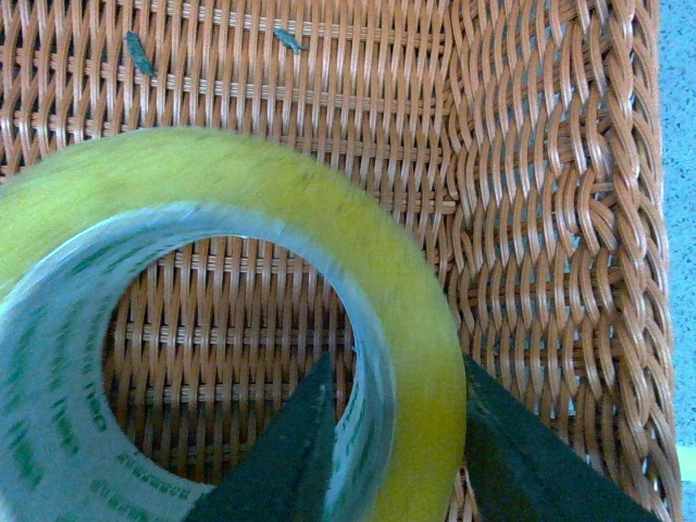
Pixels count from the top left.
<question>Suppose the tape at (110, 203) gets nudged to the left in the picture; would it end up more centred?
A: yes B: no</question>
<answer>B</answer>
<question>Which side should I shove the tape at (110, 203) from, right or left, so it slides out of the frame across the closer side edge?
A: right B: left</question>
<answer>A</answer>
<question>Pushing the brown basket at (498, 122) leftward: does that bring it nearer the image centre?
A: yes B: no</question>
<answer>A</answer>
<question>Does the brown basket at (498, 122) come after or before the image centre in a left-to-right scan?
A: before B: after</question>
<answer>B</answer>
